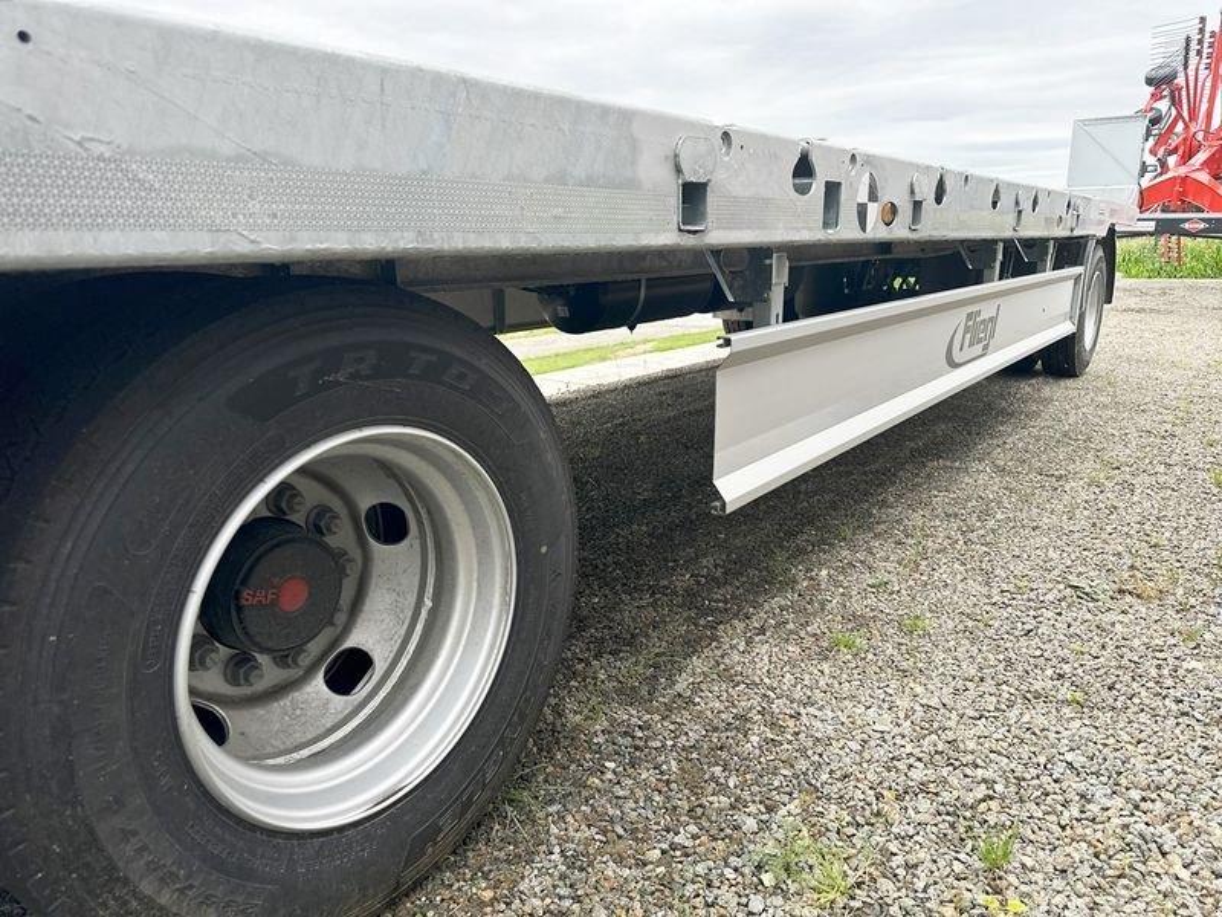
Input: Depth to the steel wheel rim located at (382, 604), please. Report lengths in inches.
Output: ~54.8 in
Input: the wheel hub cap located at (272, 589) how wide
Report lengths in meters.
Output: ~0.160 m
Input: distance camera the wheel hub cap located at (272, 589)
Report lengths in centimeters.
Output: ~125.9 cm
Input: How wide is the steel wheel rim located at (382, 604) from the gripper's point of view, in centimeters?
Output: ~49.1 cm
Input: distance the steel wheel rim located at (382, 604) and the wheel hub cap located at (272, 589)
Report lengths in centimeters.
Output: ~16.6 cm
